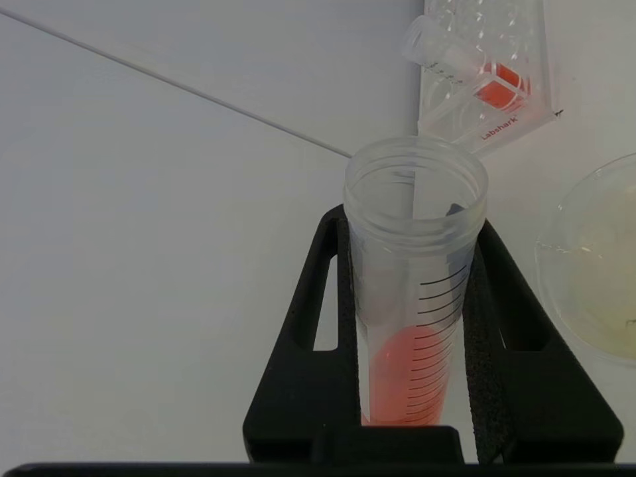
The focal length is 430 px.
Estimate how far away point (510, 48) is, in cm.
37.9
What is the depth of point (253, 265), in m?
0.373
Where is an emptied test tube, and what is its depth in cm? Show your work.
Pixel: (436, 48)
Endpoints: (407, 31), (523, 103)
Size in the image = √((523 − 407)² + (103 − 31)²) = 137 px
Real size ≈ 10.8 cm
Depth = focal length × real size ÷ size in the image = 430 × 10.8 ÷ 137 = 33.9 cm
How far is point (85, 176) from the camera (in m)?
0.324
